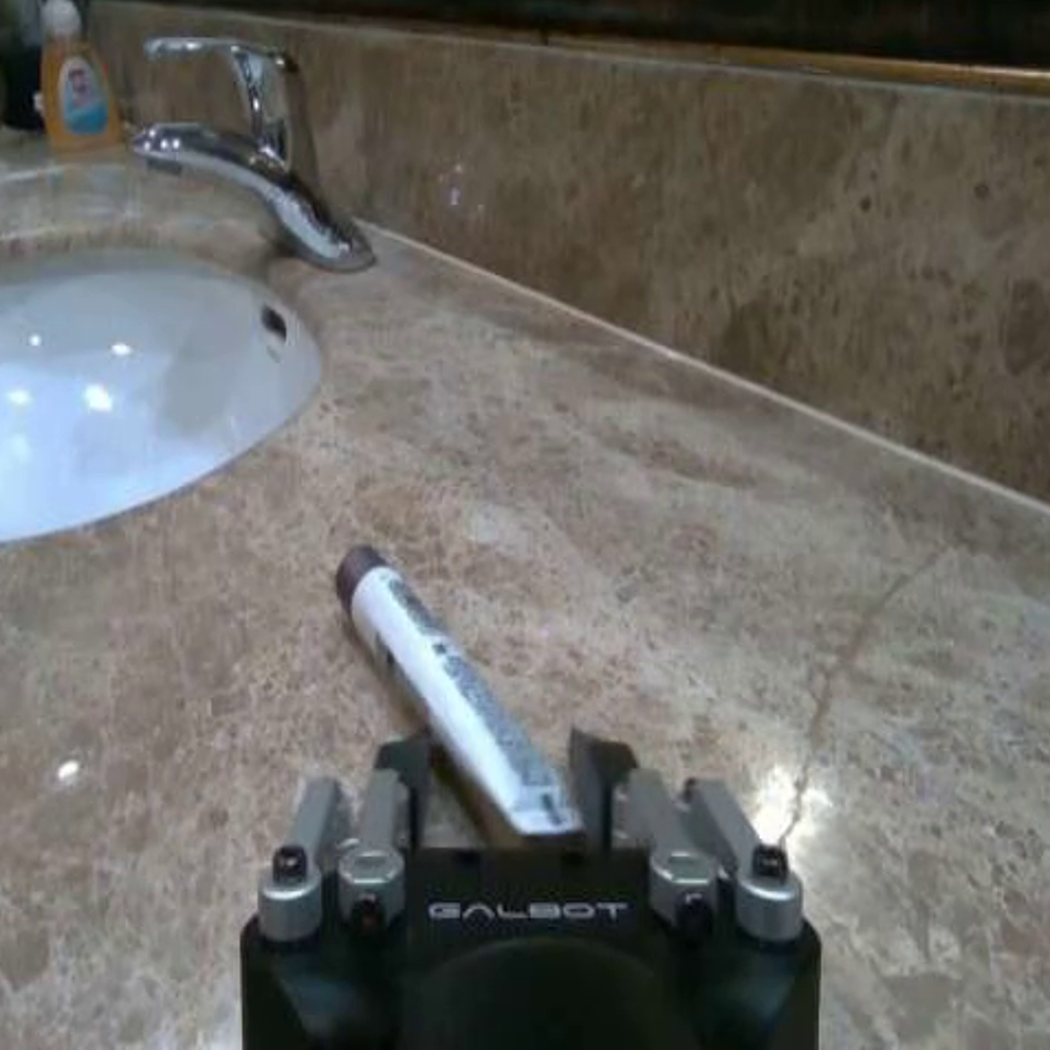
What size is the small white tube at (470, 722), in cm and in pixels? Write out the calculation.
Actual span ~ 11.1 cm
Edge pixels: (343, 560), (559, 835)
Span in pixels = sqrt((559 - 343)**2 + (835 - 560)**2) = 350 px
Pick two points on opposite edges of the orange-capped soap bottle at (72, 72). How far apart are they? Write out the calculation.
Actual span ~ 7.0 cm
Edge pixels: (43, 80), (100, 65)
Span in pixels = sqrt((100 - 43)**2 + (80 - 65)**2) = 59 px
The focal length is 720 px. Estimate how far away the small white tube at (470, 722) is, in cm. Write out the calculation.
Distance from the camera = focal length * actual span / span in pixels = 720 * 11.1 / 350 = 22.8 cm
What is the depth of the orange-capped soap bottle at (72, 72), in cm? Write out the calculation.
Distance from the camera = focal length * actual span / span in pixels = 720 * 7.0 / 59 = 85.4 cm
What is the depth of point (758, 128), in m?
0.371
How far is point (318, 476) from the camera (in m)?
0.354
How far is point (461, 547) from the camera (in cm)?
31.0
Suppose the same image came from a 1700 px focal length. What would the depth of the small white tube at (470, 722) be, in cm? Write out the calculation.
Distance from the camera = focal length * actual span / span in pixels = 1700 * 11.1 / 350 = 53.9 cm
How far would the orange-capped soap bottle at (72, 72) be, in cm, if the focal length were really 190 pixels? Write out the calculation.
Distance from the camera = focal length * actual span / span in pixels = 190 * 7.0 / 59 = 22.5 cm
